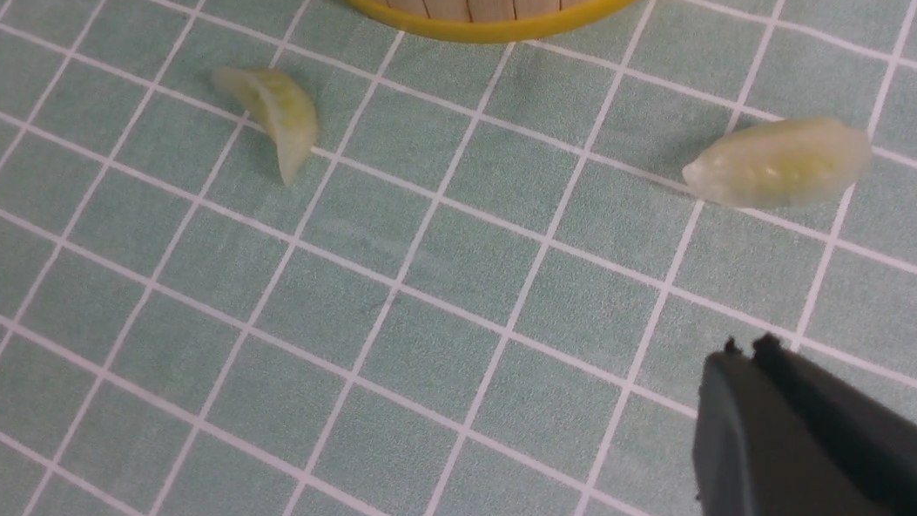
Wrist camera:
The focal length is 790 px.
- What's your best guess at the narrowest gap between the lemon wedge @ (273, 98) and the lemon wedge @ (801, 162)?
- 15.0cm
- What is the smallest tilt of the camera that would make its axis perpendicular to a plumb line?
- 73 deg
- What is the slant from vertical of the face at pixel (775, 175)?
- 41 deg
